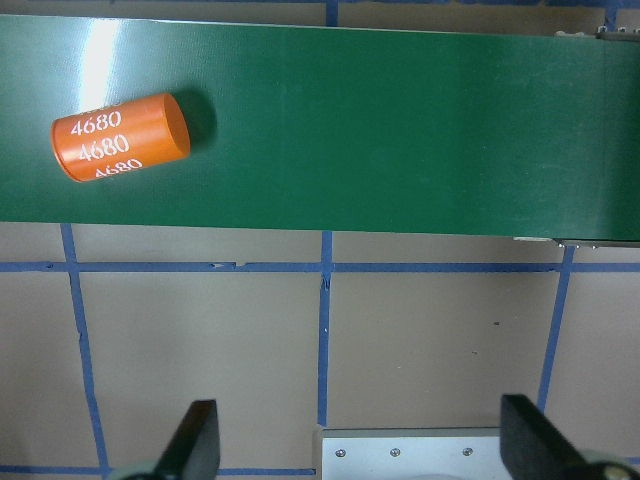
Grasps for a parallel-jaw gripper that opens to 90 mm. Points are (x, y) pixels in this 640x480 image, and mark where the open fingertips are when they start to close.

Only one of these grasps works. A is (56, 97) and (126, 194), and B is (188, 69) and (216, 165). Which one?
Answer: A

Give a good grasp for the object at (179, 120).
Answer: [[112, 90], [142, 183]]

